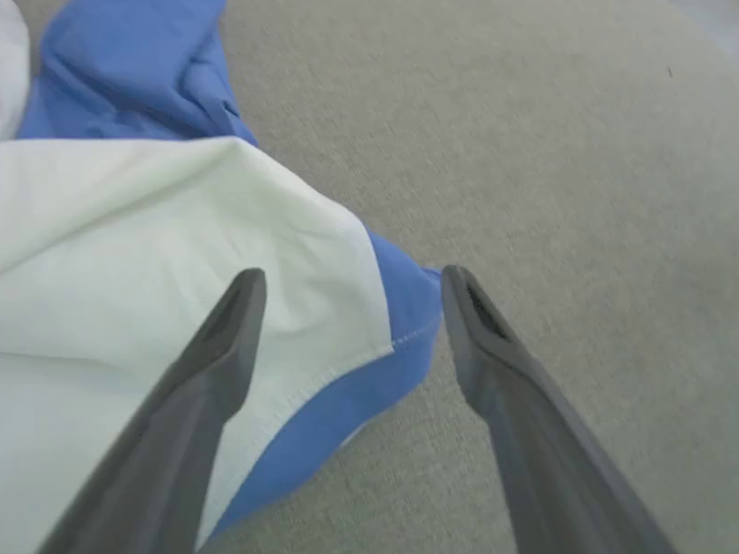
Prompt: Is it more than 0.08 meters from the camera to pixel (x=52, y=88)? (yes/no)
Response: Yes

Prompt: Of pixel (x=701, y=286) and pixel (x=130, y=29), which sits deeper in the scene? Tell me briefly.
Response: Probably pixel (x=701, y=286).

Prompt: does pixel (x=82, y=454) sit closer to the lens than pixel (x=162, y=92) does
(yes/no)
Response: Yes

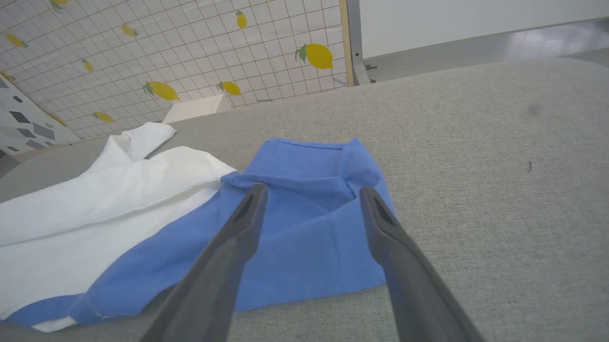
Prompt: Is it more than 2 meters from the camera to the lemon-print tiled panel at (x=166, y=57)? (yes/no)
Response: No

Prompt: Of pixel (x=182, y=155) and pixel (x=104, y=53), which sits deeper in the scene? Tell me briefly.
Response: Probably pixel (x=104, y=53).

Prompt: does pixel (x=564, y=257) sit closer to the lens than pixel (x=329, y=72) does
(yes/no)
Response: Yes

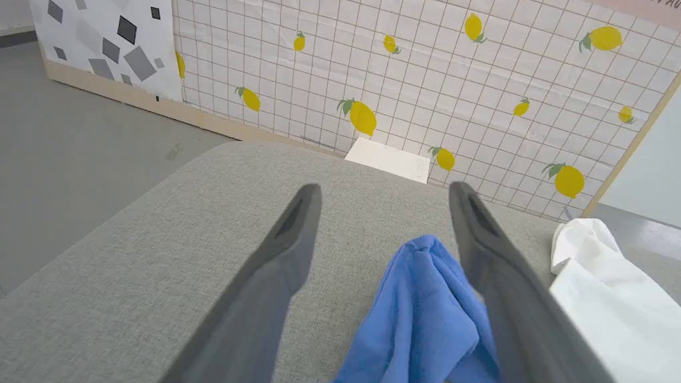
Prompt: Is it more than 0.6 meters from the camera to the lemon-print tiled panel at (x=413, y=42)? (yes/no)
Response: Yes

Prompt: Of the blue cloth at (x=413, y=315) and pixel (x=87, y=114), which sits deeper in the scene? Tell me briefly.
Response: Probably pixel (x=87, y=114).

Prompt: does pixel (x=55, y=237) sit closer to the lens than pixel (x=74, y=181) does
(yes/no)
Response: Yes

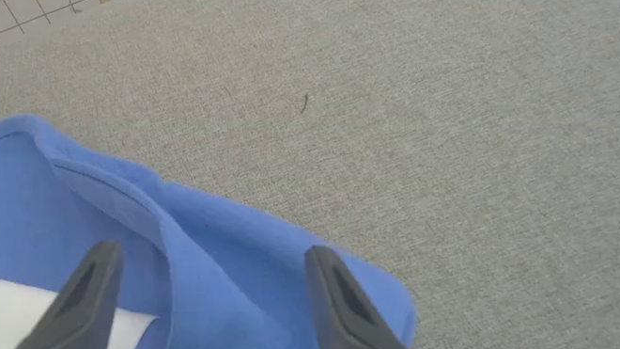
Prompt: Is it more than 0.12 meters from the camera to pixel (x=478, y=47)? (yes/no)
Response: Yes

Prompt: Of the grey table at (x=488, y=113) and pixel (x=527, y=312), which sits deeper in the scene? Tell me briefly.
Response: Probably the grey table at (x=488, y=113).

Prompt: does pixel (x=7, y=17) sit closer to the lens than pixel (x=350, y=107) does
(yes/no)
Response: No

